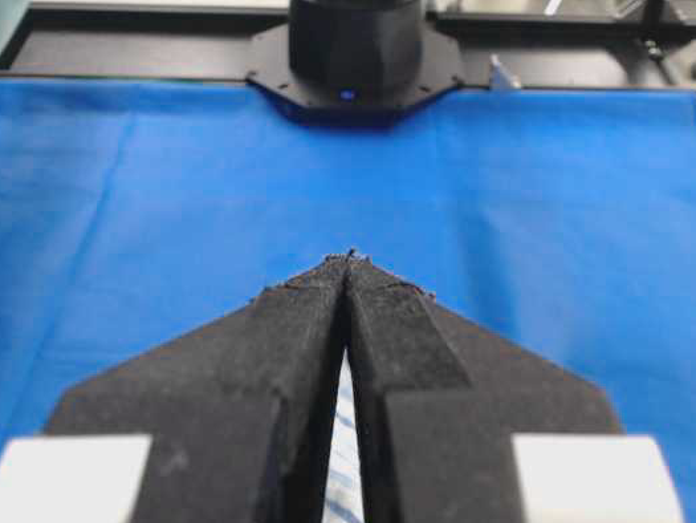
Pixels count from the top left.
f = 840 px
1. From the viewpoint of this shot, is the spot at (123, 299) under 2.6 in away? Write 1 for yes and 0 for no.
0
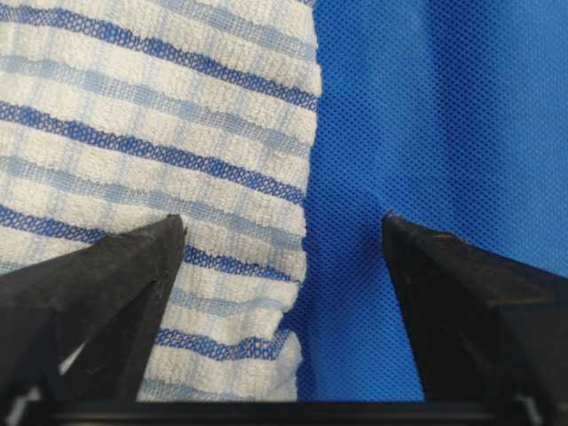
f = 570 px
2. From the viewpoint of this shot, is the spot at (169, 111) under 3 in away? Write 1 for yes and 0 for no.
0
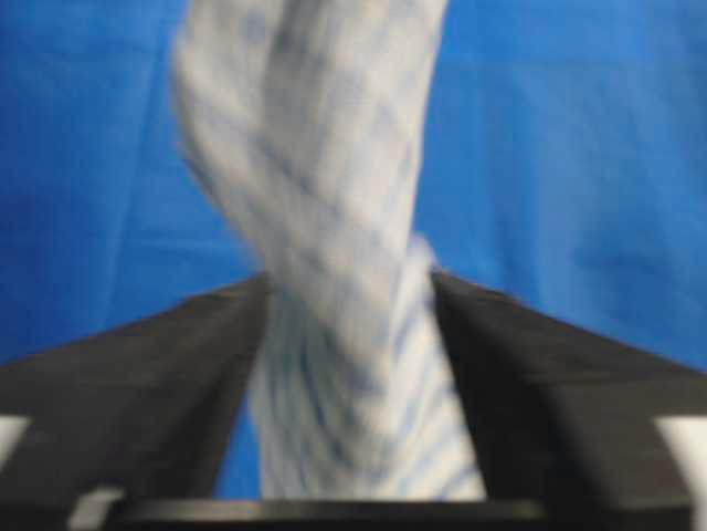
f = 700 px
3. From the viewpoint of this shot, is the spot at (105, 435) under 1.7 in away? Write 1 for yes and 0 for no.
0
